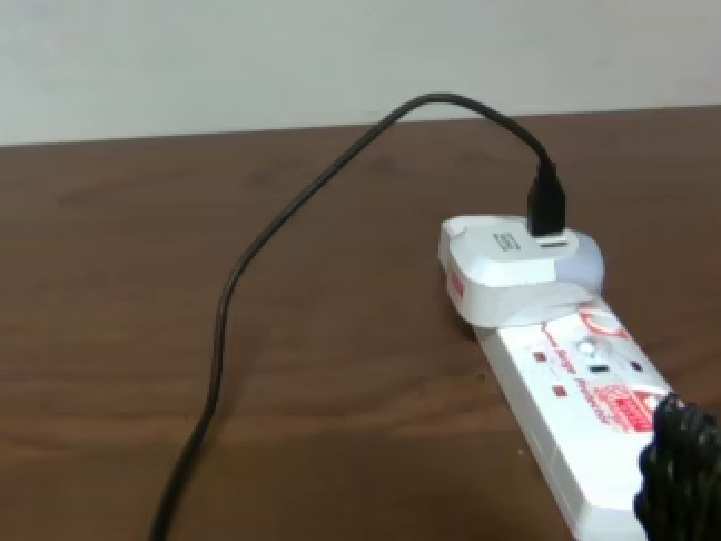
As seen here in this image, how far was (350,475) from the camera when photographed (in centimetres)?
31.1

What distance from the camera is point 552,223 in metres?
0.36

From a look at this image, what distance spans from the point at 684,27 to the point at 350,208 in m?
0.34

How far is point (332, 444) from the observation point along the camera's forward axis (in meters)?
0.33

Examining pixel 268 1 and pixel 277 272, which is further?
pixel 268 1

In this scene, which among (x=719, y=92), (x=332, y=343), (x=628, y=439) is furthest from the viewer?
(x=719, y=92)

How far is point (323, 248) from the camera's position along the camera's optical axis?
1.513ft

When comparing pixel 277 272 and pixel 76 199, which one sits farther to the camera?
pixel 76 199

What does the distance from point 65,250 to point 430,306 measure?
23.5 cm

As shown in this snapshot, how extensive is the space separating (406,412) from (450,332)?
66 millimetres

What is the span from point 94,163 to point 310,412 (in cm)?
32.7

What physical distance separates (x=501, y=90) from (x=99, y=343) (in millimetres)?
415

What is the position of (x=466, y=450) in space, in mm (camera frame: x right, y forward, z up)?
(45, 326, -78)

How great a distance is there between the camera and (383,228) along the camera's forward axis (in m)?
0.48

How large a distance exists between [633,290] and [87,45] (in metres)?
0.43

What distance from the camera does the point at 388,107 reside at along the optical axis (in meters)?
0.63

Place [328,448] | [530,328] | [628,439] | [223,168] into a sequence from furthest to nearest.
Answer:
[223,168]
[530,328]
[328,448]
[628,439]

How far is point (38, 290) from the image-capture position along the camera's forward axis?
41.4 centimetres

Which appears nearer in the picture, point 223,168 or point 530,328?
point 530,328

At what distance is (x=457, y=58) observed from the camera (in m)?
0.61

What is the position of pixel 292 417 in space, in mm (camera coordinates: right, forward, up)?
(-32, 338, -68)

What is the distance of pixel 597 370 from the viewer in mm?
333

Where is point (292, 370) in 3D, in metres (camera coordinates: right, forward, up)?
(-0.035, 0.365, -0.050)
